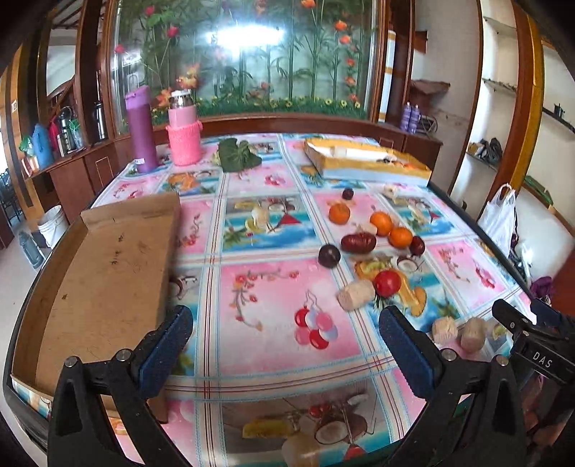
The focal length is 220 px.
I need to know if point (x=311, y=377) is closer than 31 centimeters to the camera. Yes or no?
yes
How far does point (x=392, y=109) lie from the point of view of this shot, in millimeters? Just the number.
1348
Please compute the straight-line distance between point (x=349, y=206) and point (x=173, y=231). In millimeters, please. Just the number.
275
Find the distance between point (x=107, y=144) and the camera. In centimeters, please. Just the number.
99.0
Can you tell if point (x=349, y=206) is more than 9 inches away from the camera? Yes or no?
yes
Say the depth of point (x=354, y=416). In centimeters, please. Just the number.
12.6
